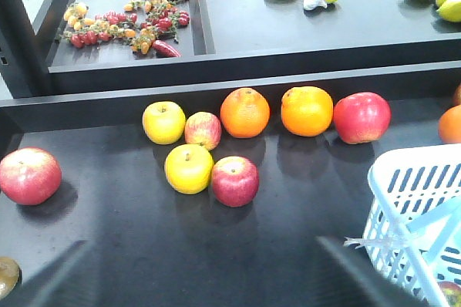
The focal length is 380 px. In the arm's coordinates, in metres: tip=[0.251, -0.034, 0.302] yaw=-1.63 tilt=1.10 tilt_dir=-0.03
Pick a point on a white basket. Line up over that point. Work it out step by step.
White basket: pixel (412, 234)
Where the gripper would land: below the image
Offset right in the image ≈ 0.199 m
Offset up in the image ≈ 0.144 m
Image right, in the arm's axes = (cos(yaw), sin(yaw)) = (cos(-1.63), sin(-1.63)) = (-0.059, -0.998)
Image up, in the arm's axes = (-sin(yaw), cos(yaw)) = (0.998, -0.059)
Move = offset right * image right + offset up * image up = 0.199 * (-0.059, -0.998) + 0.144 * (0.998, -0.059) = (0.132, -0.207) m
New position = tip + move = (0.251, -0.034) + (0.132, -0.207) = (0.383, -0.241) m
Length of the move = sqrt(0.132^2 + (-0.207)^2) = 0.246 m
Lined up to begin with (within 0.02 m)? 0.246 >= 0.02, so no
